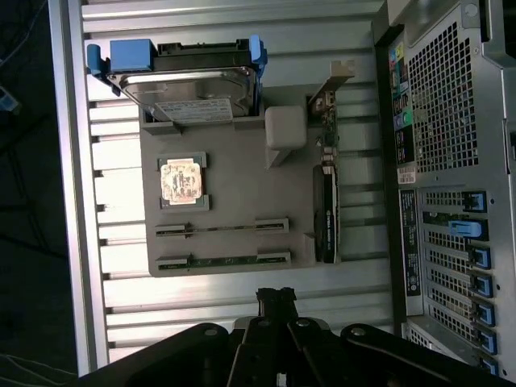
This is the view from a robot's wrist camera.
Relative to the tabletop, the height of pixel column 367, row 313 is 0.0 centimetres.
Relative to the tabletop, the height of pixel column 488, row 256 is 14.4 centimetres.
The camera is 36.4 centimetres above the tabletop.
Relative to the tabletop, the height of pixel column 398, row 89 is 2.9 centimetres.
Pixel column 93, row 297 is 0.0 centimetres above the tabletop.
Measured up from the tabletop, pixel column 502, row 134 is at 16.2 centimetres.
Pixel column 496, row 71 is 16.1 centimetres above the tabletop.
